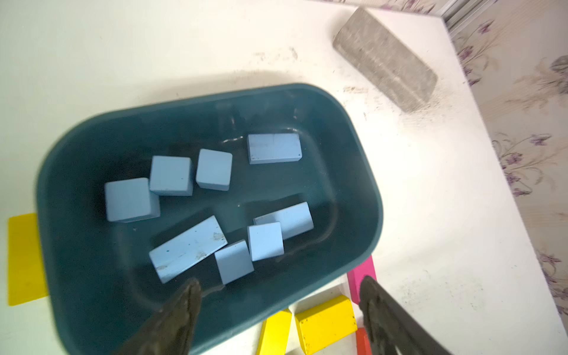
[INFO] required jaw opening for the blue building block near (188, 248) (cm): 2.9
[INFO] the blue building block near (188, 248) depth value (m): 0.181
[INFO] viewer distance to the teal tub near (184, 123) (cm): 18.8
